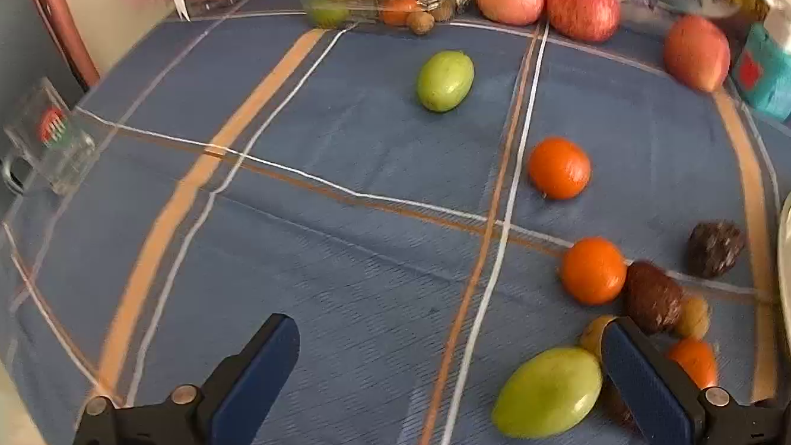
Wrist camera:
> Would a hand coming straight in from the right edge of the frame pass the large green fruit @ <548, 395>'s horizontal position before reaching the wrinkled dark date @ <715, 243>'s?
no
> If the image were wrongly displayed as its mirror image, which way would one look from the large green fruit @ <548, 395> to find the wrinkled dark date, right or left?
left
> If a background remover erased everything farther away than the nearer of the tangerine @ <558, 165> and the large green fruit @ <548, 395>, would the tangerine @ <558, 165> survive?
no
